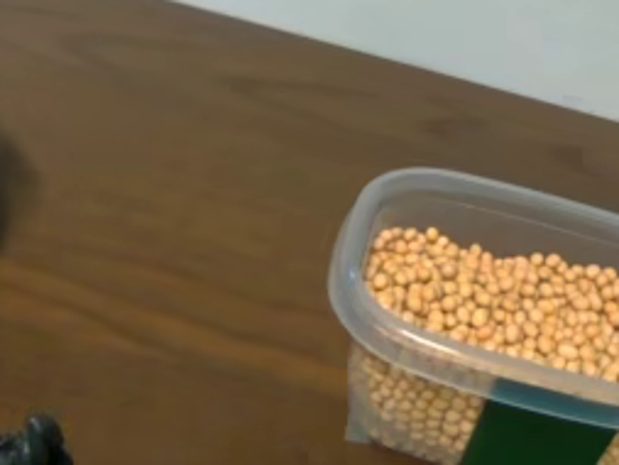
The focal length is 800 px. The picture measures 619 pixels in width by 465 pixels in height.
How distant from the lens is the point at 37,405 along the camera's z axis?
30.6 cm

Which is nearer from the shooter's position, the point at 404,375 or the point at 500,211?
the point at 404,375

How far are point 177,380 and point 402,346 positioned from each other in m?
0.106

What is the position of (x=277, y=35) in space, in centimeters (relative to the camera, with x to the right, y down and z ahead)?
(-2.1, -14.7, 60.2)

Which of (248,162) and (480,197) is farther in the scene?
(248,162)

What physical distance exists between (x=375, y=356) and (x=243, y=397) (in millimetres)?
70

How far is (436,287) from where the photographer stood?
29.7cm

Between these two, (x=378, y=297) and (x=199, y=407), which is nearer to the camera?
(x=378, y=297)

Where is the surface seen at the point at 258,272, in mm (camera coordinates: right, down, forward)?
(-22, 19, 380)

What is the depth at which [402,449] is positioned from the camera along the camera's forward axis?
0.990 ft

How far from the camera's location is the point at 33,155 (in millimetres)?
431

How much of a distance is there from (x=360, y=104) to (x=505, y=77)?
0.454 ft

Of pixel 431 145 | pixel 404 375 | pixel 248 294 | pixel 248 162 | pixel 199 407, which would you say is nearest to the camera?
pixel 404 375

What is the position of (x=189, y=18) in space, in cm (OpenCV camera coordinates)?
(-8.4, -15.6, 59.9)

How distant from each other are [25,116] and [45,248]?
11.6cm

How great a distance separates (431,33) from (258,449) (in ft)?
1.281

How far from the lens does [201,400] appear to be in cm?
31.5

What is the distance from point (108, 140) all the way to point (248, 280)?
13.2cm

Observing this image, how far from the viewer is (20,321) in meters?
0.337

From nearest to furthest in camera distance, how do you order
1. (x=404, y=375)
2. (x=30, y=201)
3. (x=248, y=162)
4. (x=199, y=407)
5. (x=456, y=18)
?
(x=404, y=375)
(x=199, y=407)
(x=30, y=201)
(x=248, y=162)
(x=456, y=18)

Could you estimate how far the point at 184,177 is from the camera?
434 millimetres

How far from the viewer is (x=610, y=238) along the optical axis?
1.093ft

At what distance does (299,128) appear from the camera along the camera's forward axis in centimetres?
49.3
